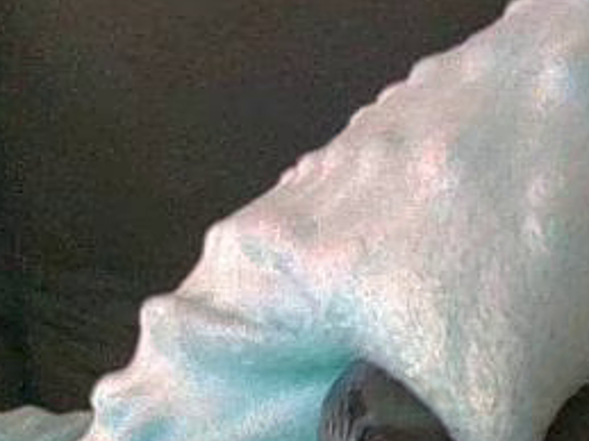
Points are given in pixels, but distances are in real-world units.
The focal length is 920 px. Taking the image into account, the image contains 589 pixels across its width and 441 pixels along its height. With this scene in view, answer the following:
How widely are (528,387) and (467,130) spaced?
0.041 m

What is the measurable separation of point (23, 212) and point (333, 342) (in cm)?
83.5

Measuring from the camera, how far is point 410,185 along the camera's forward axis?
0.343 feet

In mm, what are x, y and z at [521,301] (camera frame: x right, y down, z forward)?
(21, 7, 81)

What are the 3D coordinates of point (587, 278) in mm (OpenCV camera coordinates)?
(28, 5, 85)

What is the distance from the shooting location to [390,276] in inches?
3.63

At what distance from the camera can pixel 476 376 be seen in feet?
0.252

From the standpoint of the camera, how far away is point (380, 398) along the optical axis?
0.080m

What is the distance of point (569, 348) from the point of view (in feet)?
0.260

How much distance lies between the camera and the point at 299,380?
10.4 cm

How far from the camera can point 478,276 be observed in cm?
8.6

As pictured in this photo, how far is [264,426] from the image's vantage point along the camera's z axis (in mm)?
104

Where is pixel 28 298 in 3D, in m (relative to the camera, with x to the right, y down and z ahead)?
(-0.256, 0.079, 0.917)

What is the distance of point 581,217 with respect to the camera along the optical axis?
0.294ft

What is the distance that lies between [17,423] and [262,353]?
101mm
